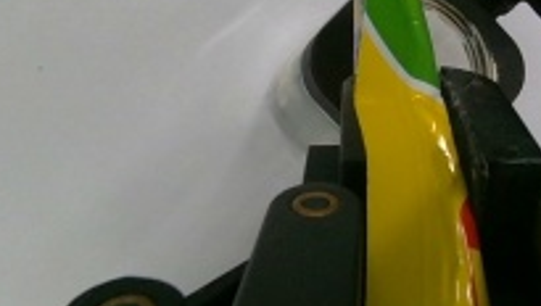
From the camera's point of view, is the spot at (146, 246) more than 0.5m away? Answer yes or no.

no

